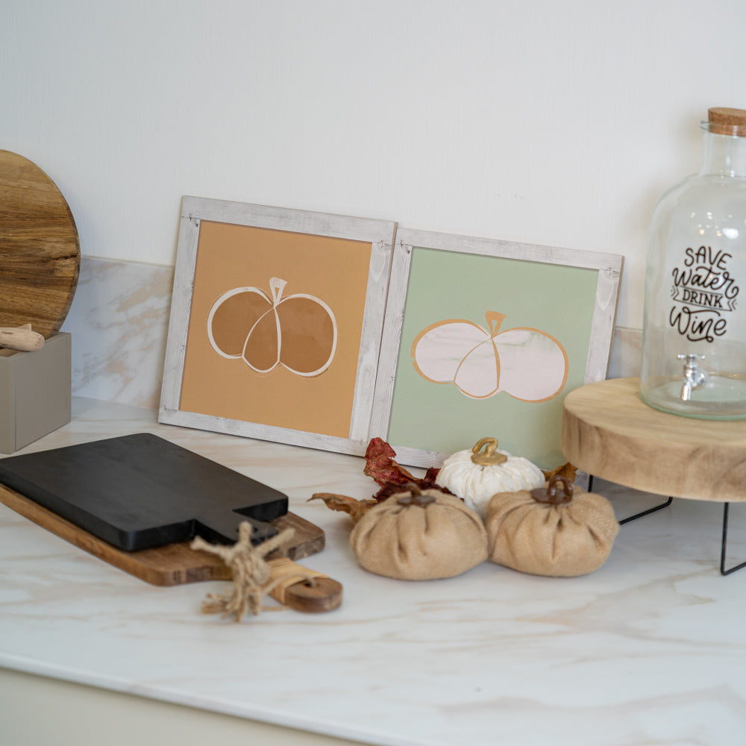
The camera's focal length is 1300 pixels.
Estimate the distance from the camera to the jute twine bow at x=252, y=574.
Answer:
Approx. 1.16 m
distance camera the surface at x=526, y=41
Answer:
Approx. 1.42 m
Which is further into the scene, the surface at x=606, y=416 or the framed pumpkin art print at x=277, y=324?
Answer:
The framed pumpkin art print at x=277, y=324
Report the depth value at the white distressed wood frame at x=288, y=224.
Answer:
Approx. 1.52 m
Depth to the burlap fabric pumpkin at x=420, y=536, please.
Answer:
Approx. 1.20 m
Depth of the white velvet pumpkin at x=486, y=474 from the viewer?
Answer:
Approx. 1.31 m
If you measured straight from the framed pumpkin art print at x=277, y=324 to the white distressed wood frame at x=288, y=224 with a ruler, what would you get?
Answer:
Approx. 0.12 m
